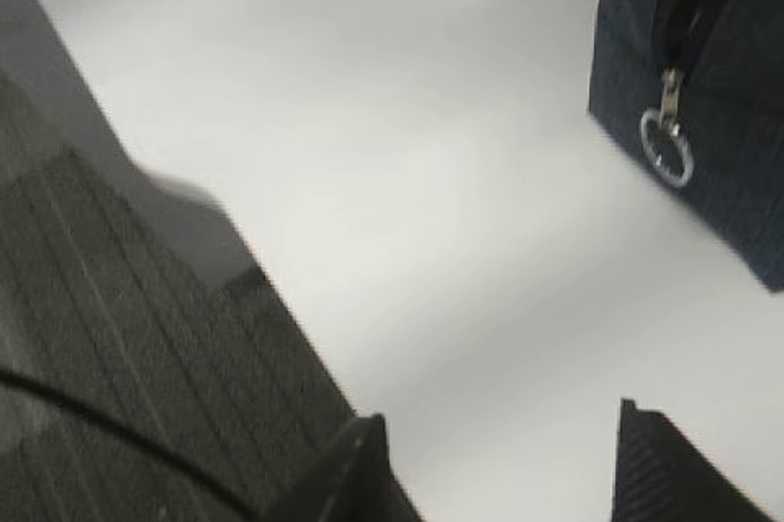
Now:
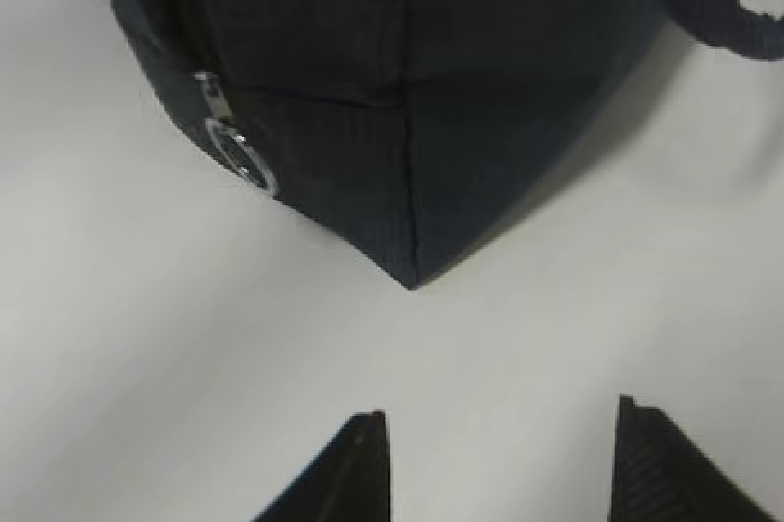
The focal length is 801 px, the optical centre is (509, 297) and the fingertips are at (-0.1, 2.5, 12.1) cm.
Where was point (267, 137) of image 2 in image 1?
[699, 134]
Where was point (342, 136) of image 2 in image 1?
[771, 145]
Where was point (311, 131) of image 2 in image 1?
[745, 136]
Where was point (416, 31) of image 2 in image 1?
out of view
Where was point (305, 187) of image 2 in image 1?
[708, 183]
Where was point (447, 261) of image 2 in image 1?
out of view
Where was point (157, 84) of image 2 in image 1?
[606, 76]
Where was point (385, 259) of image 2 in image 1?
[760, 260]
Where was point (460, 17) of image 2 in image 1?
out of view
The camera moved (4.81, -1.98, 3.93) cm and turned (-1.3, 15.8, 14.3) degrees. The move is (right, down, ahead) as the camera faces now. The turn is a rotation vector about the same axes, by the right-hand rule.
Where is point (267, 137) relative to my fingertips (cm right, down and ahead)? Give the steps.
Same point in image 1: (699, 134)
Lens distortion: small
With the camera's turn undone = (699, 134) rotated by (1.3, -15.8, -14.3) degrees = (430, 104)
Disparity in x = 430 - 267 = 163 px
Pixels from centre = 430 - 509 = -79 px
Depth = (focal length × move right - pixels from centre × move ahead) / disparity = (801 × 4.81 - (-79) × 3.93) / 163 = (3852.81 - (-310.47)) / 163 = 4163.28 / 163 = 25.5 cm
Right of the camera = (x - centre x) × depth / focal length = (267 - 509) × 25.5 / 801 = -7.7 cm
Down from the camera = (y - centre y) × depth / focal length = (137 - 297) × 25.5 / 801 = -5.1 cm
From the fingertips = (right, down, depth) - fingertips = (-7.7, -5.1, 25.5) - (-0.1, 2.5, 12.1) = (-7.6, -7.6, 13.4) cm
Between the fingers? no
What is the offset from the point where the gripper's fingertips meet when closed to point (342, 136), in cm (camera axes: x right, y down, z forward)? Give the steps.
Same point in image 1: (771, 145)
Lens distortion: small
With the camera's turn undone = (771, 145) rotated by (1.3, -15.8, -14.3) degrees = (499, 102)
Disparity in x = 499 - 342 = 157 px
Pixels from centre = 499 - 509 = -10 px
Depth = (focal length × move right - pixels from centre × move ahead) / disparity = (801 × 4.81 - (-10) × 3.93) / 157 = (3852.81 - (-39.3)) / 157 = 3892.11 / 157 = 24.8 cm
Right of the camera = (x - centre x) × depth / focal length = (342 - 509) × 24.8 / 801 = -5.2 cm
Down from the camera = (y - centre y) × depth / focal length = (136 - 297) × 24.8 / 801 = -5.0 cm
From the fingertips = (right, down, depth) - fingertips = (-5.2, -5.0, 24.8) - (-0.1, 2.5, 12.1) = (-5.1, -7.5, 12.7) cm
Between the fingers? no
